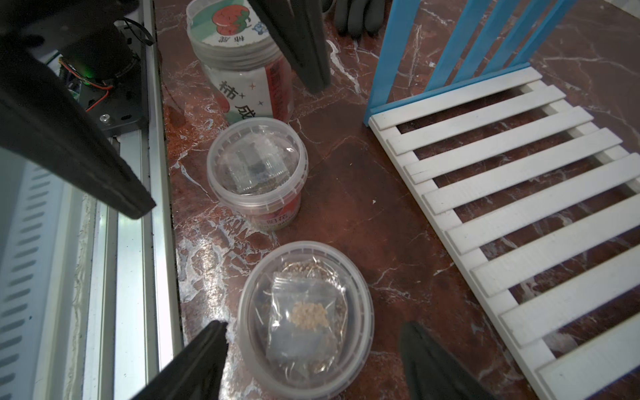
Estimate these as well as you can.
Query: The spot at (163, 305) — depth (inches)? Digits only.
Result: 6.8
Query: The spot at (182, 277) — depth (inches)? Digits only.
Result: 7.2
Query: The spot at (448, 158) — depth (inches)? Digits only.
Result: 8.3
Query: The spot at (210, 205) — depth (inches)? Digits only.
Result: 8.3
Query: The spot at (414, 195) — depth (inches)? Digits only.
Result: 8.0
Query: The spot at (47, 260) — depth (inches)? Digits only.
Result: 7.3
